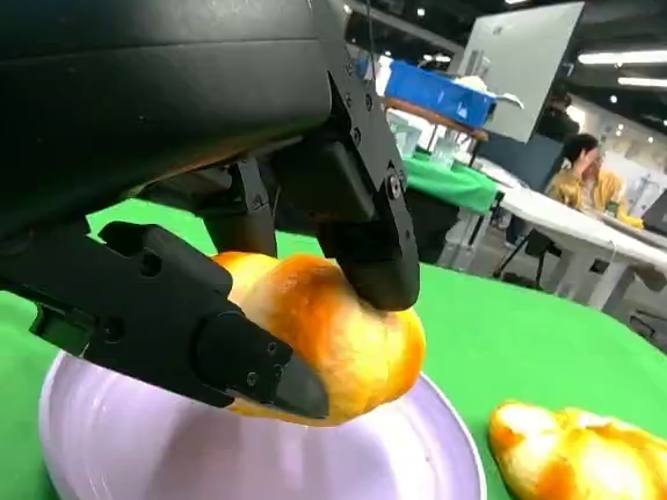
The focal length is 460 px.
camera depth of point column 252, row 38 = 7 centimetres
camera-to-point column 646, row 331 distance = 282 centimetres
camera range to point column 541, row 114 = 119 centimetres
